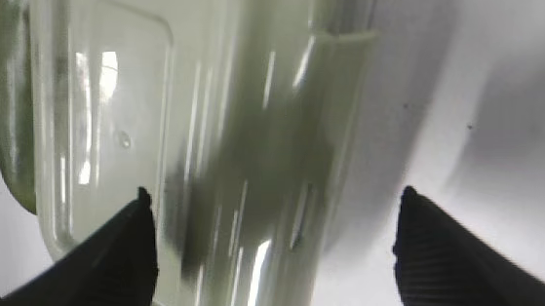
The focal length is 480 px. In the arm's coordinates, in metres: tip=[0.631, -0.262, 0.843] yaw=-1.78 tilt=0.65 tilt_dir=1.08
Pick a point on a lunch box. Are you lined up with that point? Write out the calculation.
Lunch box: at (200, 135)
Going straight down, the gripper lands at: (274, 227)
Offset right in the picture ~ -0.014 m
Offset up in the picture ~ 0.025 m
Picture right, in the arm's axes = (cos(yaw), sin(yaw)) = (cos(-1.78), sin(-1.78)) = (-0.208, -0.978)
Picture up, in the arm's axes = (-sin(yaw), cos(yaw)) = (0.978, -0.208)
Move = offset right * picture right + offset up * picture up = -0.014 * (-0.208, -0.978) + 0.025 * (0.978, -0.208) = (0.027, 0.008) m
Target = tip + move = (0.631, -0.262) + (0.027, 0.008) = (0.658, -0.254) m
Distance to move = sqrt(0.027**2 + 0.008**2) = 0.028 m
Lined up (within 0.02 m)? 0.028 >= 0.02, so no
